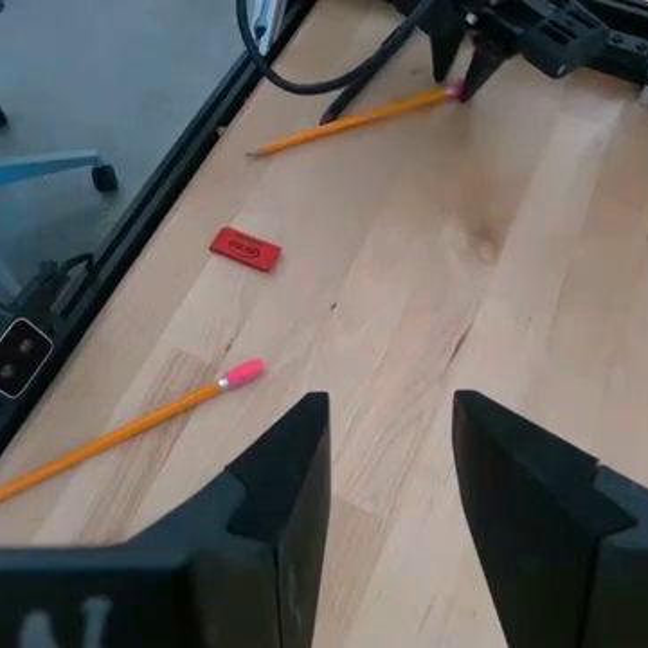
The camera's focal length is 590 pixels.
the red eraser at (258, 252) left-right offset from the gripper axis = Left 0.071 m.
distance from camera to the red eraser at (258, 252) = 0.415 m.
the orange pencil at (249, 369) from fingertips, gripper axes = Left 0.071 m, down 0.106 m, forward 0.247 m.
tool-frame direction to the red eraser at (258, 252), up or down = Down.
